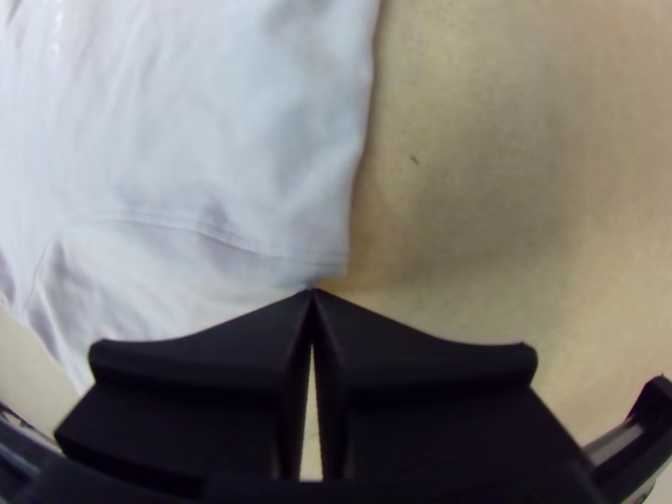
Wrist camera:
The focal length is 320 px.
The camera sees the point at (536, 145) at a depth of 0.099 m.
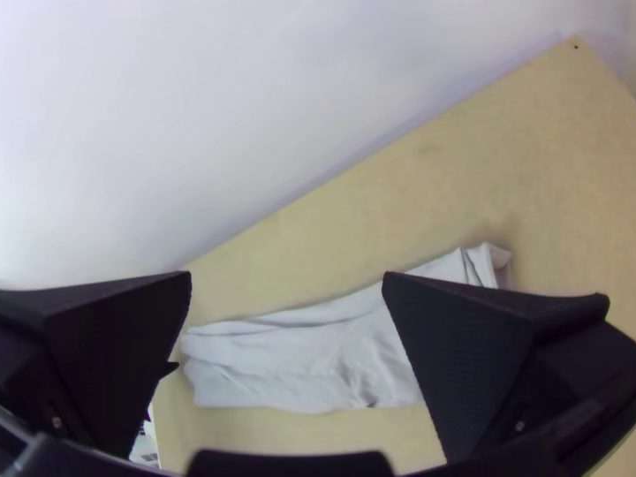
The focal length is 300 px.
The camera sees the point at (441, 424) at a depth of 0.072 m.
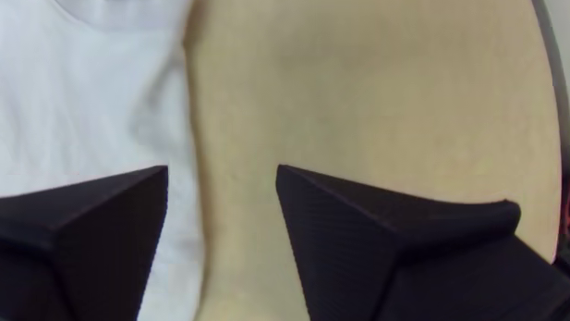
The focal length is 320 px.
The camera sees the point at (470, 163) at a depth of 0.207 m.
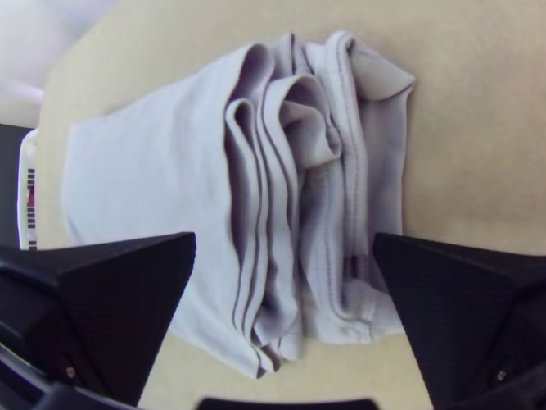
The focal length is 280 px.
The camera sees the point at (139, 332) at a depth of 0.069 m.
